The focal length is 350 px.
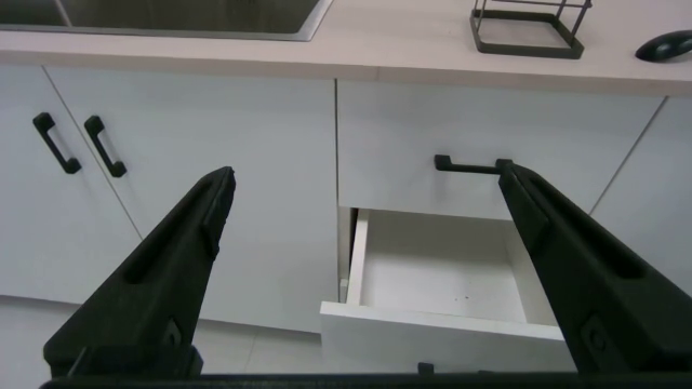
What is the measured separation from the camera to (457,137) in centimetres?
44.2

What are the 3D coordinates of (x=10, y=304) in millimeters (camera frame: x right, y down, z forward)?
(-923, 290, 957)

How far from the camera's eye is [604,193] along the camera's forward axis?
47.5 cm

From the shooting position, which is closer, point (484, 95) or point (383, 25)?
point (484, 95)

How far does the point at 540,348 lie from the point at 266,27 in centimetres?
53.5

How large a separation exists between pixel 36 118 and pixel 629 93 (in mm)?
743

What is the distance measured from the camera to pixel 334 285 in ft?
2.210

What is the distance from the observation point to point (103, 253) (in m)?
0.700

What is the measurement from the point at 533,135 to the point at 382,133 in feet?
0.608

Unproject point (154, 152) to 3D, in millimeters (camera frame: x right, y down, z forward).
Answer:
(-281, -68, 512)

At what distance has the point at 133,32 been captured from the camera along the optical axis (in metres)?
0.459

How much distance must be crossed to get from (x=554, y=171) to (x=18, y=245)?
99.0 cm

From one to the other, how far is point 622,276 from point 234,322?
2.775ft

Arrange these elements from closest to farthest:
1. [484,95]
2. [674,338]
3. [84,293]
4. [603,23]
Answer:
1. [674,338]
2. [484,95]
3. [603,23]
4. [84,293]

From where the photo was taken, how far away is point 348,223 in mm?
569

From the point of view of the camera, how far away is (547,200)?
109mm

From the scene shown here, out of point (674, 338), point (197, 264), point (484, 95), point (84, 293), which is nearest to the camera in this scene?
point (674, 338)

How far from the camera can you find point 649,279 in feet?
0.256

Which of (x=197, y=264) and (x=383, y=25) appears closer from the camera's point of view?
(x=197, y=264)

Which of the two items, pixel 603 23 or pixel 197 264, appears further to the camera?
pixel 603 23

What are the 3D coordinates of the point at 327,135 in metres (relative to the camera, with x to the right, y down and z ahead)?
(-0.024, -0.083, 0.459)

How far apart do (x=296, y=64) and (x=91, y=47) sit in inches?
10.31

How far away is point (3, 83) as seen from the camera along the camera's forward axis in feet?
1.525
